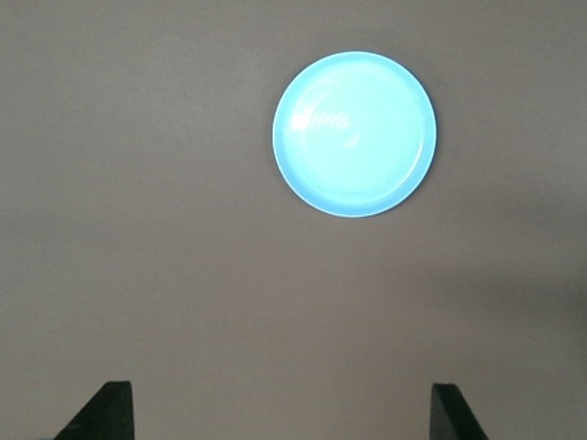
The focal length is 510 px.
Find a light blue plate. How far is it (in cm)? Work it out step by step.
Location: (354, 136)
Edges: (317, 208), (391, 60)
Apparent span = √((391 - 317)² + (208 - 60)²) = 165 px
True span ≈ 18.7 cm
Depth = focal length × true span / apparent span = 510 × 18.7 / 165 = 57.8 cm
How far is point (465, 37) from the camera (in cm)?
55.9
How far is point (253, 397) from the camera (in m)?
0.656
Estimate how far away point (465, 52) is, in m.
0.561
